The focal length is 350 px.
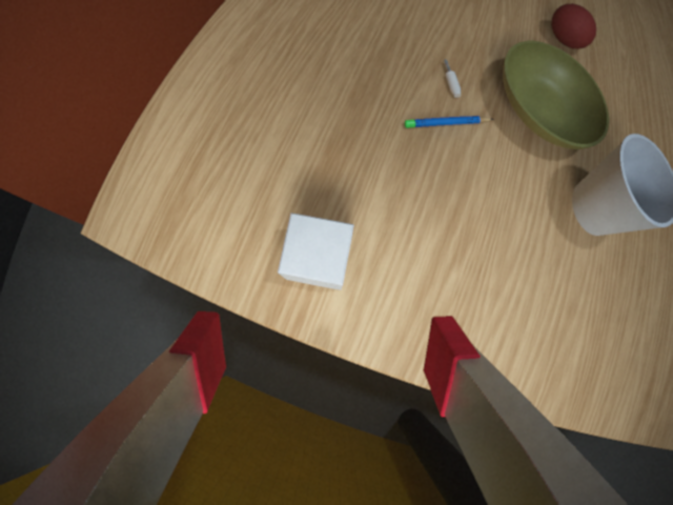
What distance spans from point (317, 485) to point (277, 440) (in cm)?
18.4

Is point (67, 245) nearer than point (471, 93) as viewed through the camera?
No

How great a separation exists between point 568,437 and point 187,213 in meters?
1.482

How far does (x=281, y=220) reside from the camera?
0.262 meters

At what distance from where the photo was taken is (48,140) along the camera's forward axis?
1.230 ft

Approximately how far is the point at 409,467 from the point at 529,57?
95.3cm

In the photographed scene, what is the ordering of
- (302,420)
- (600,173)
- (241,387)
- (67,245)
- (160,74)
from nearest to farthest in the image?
(600,173) → (160,74) → (302,420) → (241,387) → (67,245)

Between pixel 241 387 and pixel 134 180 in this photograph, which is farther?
pixel 241 387

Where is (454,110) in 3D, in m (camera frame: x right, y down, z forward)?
(0.105, -0.126, 0.282)

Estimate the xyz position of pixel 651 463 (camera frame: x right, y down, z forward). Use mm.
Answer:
(1526, 1022, 977)

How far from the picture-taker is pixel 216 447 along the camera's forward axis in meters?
0.561

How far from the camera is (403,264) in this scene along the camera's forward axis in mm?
257

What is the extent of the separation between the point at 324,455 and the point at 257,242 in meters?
0.680

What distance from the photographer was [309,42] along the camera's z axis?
0.967ft

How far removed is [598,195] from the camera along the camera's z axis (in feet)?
0.734

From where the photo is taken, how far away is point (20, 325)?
3.513 ft

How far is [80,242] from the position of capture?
44.90 inches
